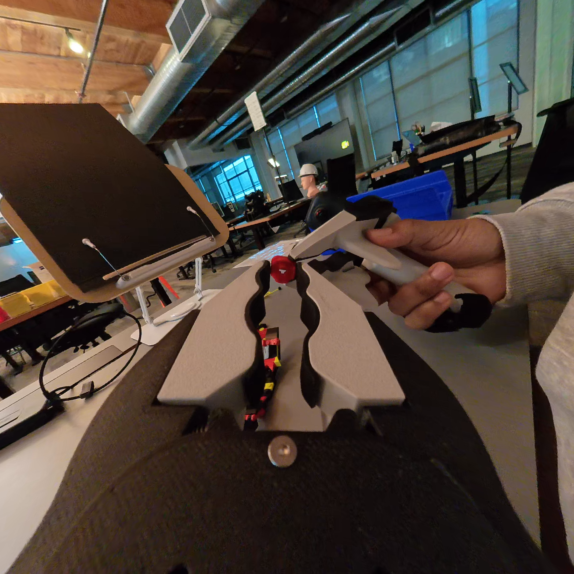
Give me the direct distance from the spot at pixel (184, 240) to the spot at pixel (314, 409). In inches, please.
Around 17.1in.
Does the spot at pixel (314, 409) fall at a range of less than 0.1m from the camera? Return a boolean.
false
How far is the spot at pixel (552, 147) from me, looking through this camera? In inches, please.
Approximately 65.1in.
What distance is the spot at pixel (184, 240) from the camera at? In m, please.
0.512m, roughly.
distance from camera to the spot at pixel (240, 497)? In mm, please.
About 44mm.
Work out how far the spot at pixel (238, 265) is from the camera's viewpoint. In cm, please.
The spot at pixel (238, 265) sits about 86.5cm away.
